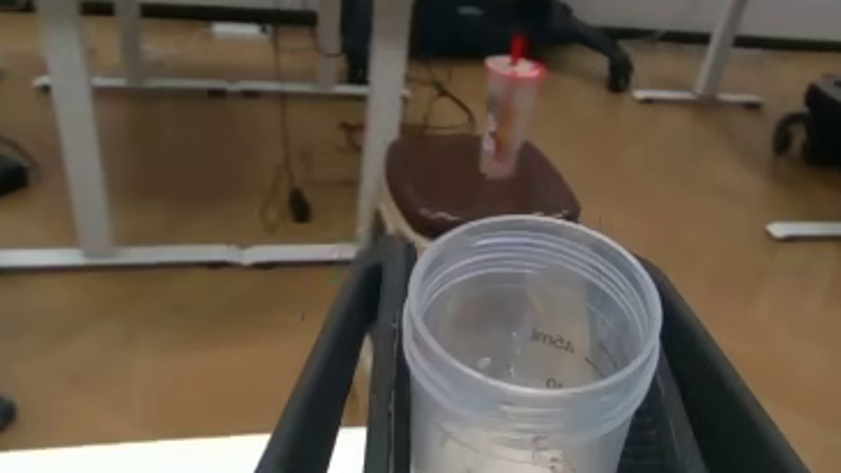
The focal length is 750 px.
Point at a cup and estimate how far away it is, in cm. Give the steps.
Pixel: (514, 74)
Edges: (508, 175), (516, 60)
Apparent span = sqrt((516 - 508)^2 + (175 - 60)^2) = 115 px
Real span: about 18.3 cm
Distance = focal length * real span / apparent span = 750 * 18.3 / 115 = 119.3 cm
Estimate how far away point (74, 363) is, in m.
1.41
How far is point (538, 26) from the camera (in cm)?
291.5
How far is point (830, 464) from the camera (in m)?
1.47
